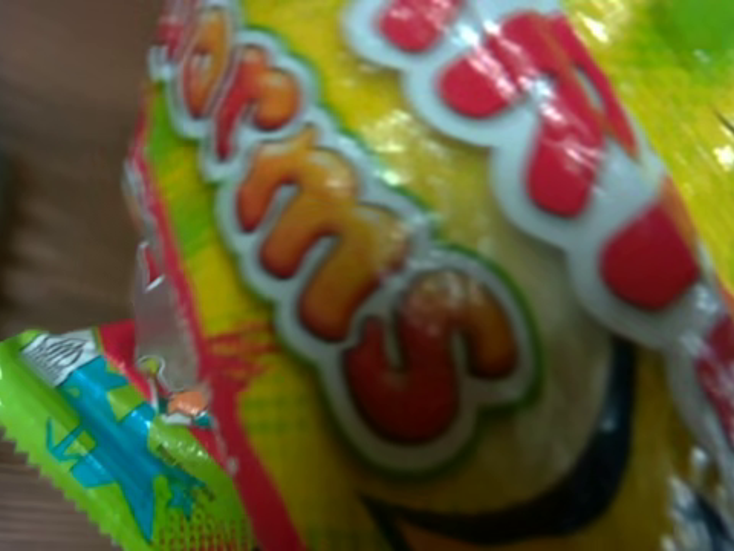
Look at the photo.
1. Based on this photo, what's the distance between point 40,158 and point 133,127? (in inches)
3.4
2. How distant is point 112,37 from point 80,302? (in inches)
10.7
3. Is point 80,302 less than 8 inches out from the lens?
no
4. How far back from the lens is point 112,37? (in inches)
19.8
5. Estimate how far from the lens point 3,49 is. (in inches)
17.9
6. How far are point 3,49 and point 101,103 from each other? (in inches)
3.5
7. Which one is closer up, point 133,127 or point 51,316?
point 51,316
